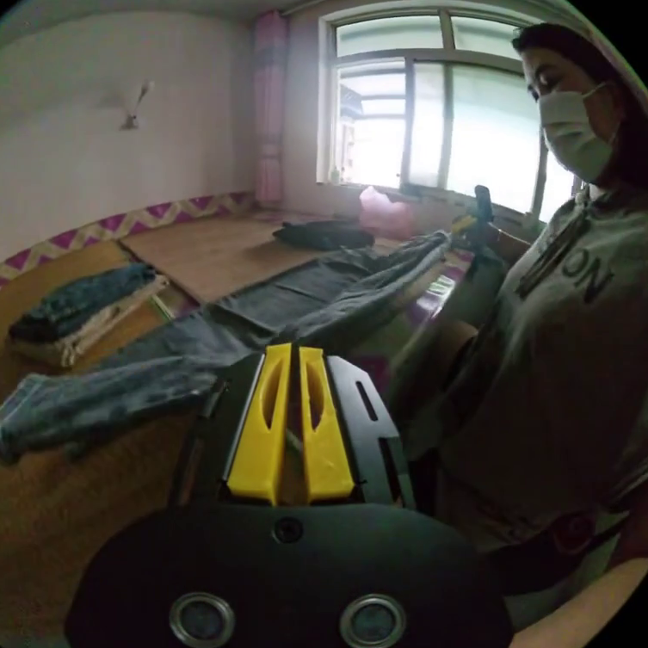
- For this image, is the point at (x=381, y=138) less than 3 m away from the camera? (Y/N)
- Y
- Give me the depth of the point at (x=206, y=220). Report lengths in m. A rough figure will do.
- Seen from the camera, the point at (x=206, y=220) lies at a depth of 1.7 m.
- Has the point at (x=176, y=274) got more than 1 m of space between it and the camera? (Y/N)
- N
